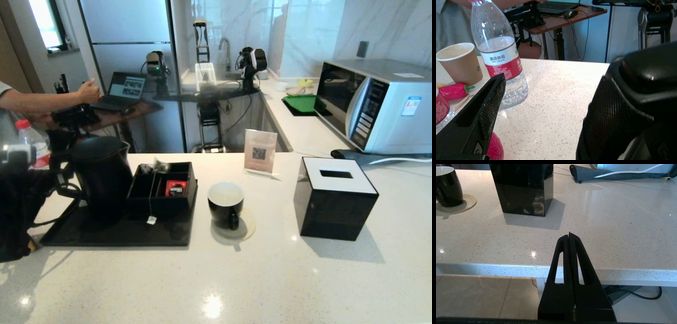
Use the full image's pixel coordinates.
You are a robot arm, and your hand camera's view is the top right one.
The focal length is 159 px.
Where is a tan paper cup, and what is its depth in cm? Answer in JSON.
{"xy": [459, 62], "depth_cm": 32.1}
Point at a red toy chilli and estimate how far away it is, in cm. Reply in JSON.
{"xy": [452, 91], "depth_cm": 33.3}
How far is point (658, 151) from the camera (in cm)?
7.4
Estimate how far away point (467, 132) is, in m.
0.07
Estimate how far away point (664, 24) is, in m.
1.00
